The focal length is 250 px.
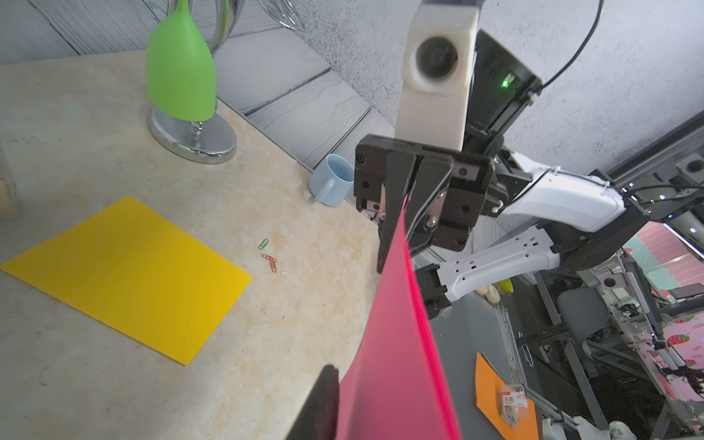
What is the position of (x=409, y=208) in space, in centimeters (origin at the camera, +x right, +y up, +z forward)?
(2.8, 1.3, 14.1)

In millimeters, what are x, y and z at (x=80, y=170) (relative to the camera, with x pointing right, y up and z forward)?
(-393, 83, 344)

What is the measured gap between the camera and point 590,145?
585mm

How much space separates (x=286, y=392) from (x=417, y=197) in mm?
345

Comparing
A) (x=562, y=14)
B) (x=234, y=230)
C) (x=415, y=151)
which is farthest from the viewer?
(x=562, y=14)

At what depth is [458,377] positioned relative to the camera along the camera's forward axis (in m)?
0.59

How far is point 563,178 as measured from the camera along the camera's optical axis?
1.002 feet

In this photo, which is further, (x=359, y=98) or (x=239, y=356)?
(x=359, y=98)

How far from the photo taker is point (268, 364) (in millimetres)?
360

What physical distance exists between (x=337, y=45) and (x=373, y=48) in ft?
0.27

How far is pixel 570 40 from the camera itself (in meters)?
0.48

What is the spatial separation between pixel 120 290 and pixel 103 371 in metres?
0.09

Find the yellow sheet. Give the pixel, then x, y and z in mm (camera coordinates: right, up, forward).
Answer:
(126, 274), at (-300, -49, 314)

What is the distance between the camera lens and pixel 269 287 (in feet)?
1.39

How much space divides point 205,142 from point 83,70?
0.21 meters

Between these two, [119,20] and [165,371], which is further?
[119,20]

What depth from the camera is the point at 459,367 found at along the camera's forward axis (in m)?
0.61

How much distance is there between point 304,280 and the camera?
0.47 meters
